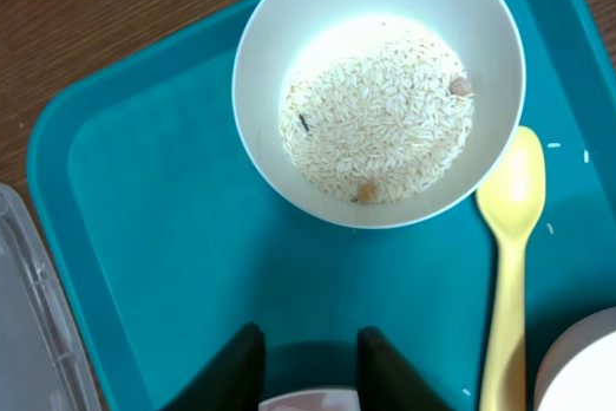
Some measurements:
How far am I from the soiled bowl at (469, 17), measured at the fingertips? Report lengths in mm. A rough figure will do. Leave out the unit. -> 152
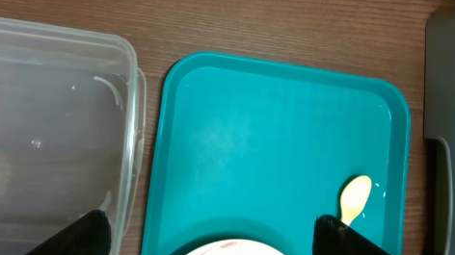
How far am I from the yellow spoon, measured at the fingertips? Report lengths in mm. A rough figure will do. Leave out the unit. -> 328
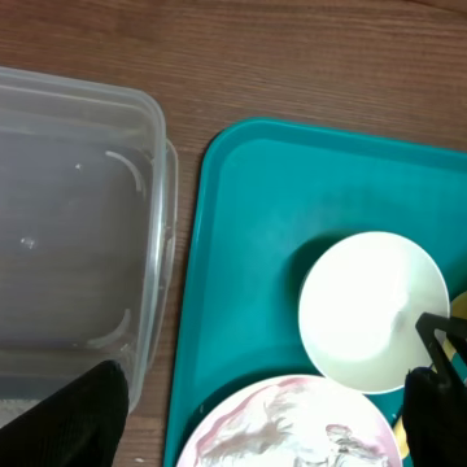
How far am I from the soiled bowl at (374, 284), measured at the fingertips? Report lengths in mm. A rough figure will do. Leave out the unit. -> 265
